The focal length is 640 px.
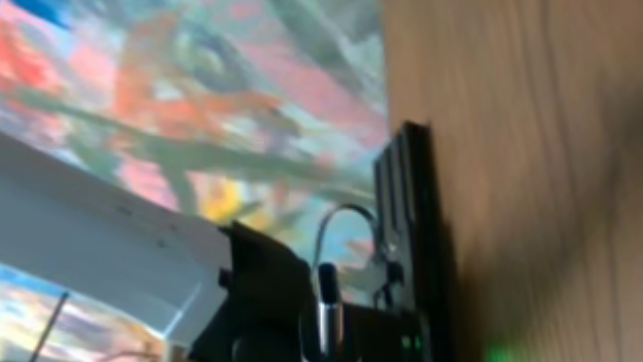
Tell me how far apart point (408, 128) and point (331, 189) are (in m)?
0.663

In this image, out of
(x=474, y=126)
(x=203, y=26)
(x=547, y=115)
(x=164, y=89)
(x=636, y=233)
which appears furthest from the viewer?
(x=164, y=89)

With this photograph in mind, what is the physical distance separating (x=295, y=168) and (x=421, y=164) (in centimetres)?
65.6

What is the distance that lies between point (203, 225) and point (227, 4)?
599 mm

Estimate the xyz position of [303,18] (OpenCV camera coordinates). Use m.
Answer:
(-0.025, -0.223, 0.907)

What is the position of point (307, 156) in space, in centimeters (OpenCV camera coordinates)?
(-2.4, -4.1, 112.3)

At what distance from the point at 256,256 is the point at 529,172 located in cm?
17.2

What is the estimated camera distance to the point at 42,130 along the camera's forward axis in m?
1.087

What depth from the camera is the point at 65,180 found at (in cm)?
31.1

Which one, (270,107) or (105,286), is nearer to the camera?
(105,286)

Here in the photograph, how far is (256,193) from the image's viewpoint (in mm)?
1213

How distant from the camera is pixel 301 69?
979mm

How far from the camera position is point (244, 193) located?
1215 millimetres

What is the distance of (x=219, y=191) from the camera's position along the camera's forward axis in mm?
1212

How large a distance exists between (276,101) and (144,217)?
712 mm

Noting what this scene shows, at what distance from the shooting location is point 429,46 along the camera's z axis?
57.9cm

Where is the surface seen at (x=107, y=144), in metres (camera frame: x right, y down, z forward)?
(-0.372, -0.062, 1.113)

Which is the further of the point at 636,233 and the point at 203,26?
the point at 203,26

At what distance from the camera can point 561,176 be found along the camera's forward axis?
1.183ft

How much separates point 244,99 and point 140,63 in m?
0.166

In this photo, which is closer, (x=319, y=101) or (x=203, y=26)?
(x=203, y=26)

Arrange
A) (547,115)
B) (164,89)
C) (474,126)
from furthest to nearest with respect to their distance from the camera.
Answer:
(164,89) > (474,126) > (547,115)

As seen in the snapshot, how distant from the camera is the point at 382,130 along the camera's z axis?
1070 millimetres
